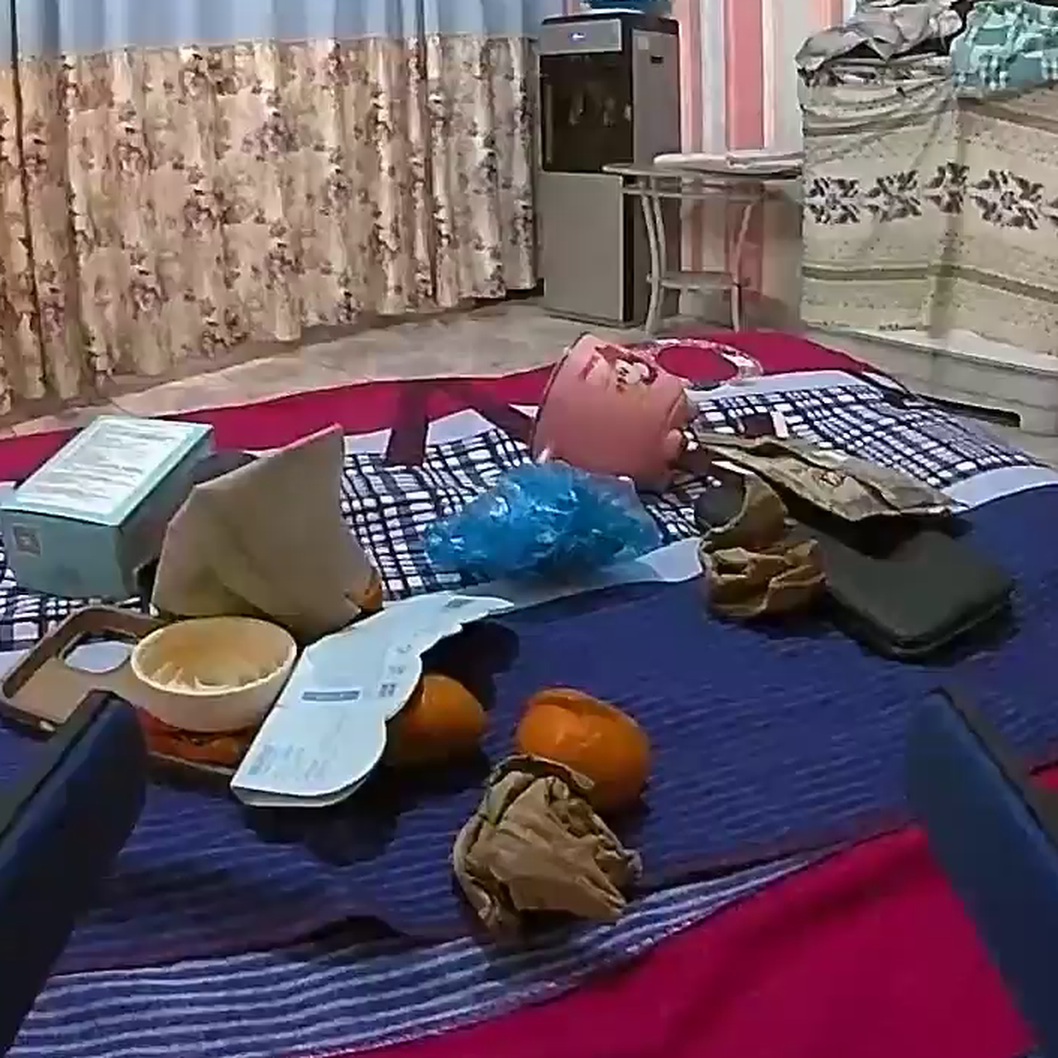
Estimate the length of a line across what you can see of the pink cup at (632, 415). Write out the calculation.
Real size ≈ 7.7 cm
Endpoints: (548, 389), (688, 432)
Size in pixels = √((688 − 548)² + (432 − 389)²) = 146 px
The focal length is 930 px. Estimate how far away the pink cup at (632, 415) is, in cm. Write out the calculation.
Depth = focal length × real size ÷ size in pixels = 930 × 7.7 ÷ 146 = 49.0 cm
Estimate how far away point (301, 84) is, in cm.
257.1
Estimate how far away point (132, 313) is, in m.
2.406
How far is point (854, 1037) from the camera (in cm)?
18.2
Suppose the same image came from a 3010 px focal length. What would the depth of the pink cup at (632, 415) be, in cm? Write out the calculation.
Depth = focal length × real size ÷ size in pixels = 3010 × 7.7 ÷ 146 = 158.7 cm
